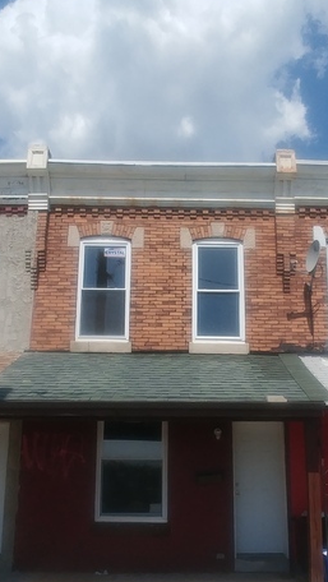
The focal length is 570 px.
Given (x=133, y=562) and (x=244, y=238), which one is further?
(x=244, y=238)

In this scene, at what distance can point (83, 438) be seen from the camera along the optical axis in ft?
31.2

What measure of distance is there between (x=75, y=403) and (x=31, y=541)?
324cm

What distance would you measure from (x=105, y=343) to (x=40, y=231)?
2.42 meters

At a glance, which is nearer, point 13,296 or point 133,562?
point 133,562

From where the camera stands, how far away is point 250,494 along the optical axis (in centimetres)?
936

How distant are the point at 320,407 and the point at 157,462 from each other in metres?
3.34

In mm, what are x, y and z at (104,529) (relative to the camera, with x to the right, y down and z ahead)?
(-986, 3956, 9040)

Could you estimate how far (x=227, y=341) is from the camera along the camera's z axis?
9970 mm

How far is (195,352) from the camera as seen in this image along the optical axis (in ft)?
32.3

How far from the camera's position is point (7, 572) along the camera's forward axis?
893 centimetres

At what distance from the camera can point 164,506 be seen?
914 centimetres

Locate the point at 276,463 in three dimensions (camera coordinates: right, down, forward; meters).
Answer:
(1.96, 3.03, 9.49)

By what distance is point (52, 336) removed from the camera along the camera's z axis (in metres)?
10.1

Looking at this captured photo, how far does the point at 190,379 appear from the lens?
831cm

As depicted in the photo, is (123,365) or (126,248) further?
(126,248)

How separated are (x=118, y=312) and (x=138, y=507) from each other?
345 centimetres

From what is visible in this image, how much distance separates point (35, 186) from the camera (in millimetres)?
10995

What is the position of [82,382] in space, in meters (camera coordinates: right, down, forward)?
(-1.17, 1.36, 8.21)

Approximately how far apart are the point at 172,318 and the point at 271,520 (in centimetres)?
390

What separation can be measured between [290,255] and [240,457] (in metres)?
3.74
